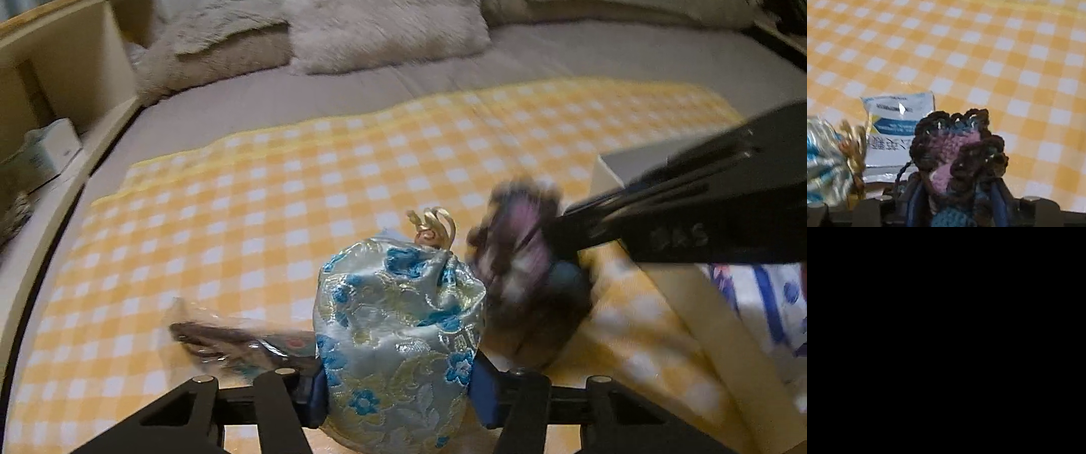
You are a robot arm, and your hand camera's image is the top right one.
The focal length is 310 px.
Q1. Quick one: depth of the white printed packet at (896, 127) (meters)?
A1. 0.262 m.

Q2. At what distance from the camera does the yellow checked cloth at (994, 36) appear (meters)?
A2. 0.342 m.

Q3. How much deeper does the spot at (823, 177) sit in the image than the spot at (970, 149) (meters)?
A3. 0.024 m.

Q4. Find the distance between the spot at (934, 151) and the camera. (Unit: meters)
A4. 0.136 m.

